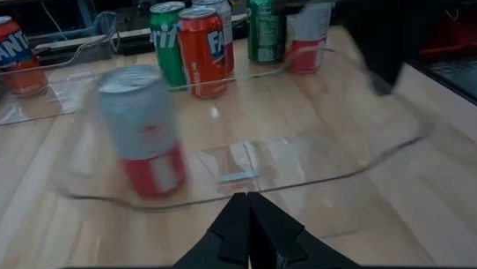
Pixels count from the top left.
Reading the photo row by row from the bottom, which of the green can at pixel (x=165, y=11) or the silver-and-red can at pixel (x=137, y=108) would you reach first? The silver-and-red can.
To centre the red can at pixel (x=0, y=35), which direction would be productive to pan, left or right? Left.
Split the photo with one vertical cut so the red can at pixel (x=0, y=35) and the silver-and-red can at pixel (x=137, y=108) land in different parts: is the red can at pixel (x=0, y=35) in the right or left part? Left.
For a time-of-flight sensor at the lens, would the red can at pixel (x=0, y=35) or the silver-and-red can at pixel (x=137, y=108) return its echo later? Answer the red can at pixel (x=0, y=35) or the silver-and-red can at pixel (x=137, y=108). The red can.
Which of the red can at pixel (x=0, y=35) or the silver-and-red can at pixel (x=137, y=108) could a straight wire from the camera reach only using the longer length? The red can.
